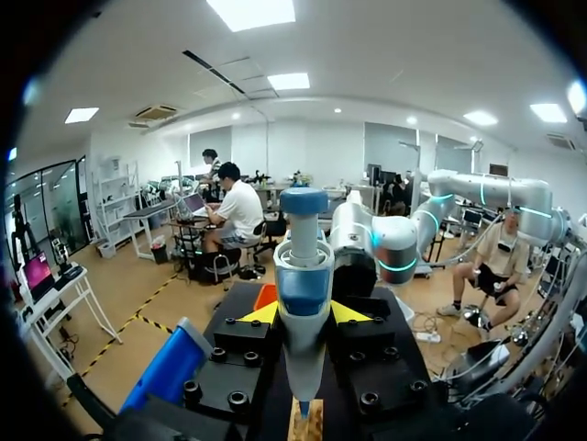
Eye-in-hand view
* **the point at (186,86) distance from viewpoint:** 1.9 metres.
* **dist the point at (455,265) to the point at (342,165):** 3.7 metres.
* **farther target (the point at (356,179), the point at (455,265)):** The point at (356,179).
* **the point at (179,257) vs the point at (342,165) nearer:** The point at (179,257).
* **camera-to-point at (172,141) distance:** 4.5 metres.
